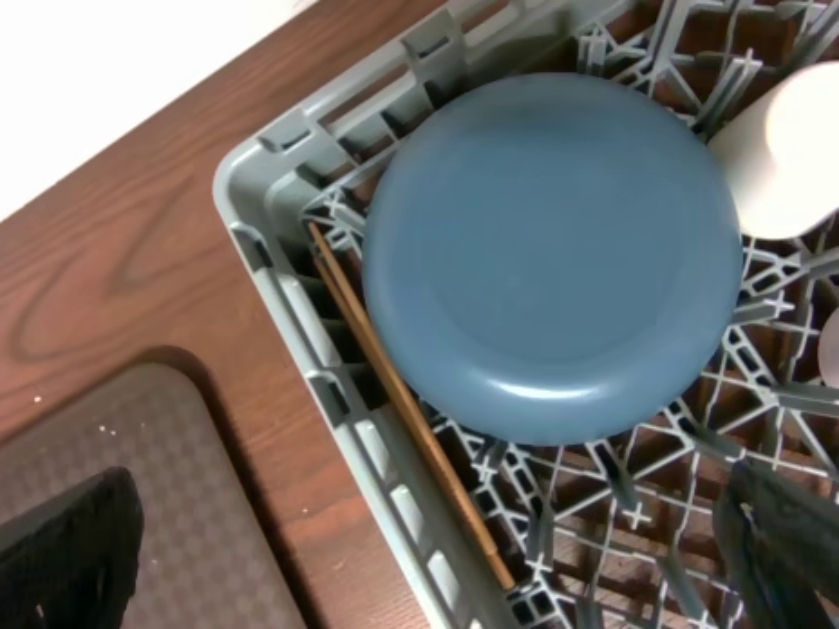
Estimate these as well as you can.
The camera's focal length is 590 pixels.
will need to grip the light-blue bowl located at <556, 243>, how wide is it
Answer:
About 17.8 centimeters
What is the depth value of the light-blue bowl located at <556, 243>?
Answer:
About 27.2 centimeters
